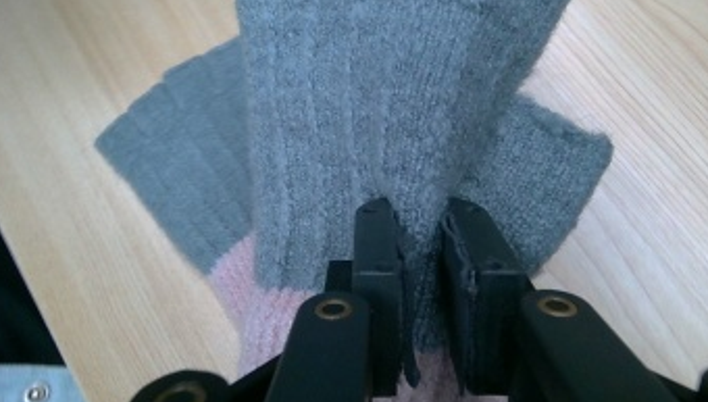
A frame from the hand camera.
camera proximity the point at column 573, row 305 vs the point at column 263, row 300	the point at column 573, row 305
sensor-to-point at column 673, row 3 distance	21.3 cm
the point at column 302, row 173 observed depth	10.9 cm
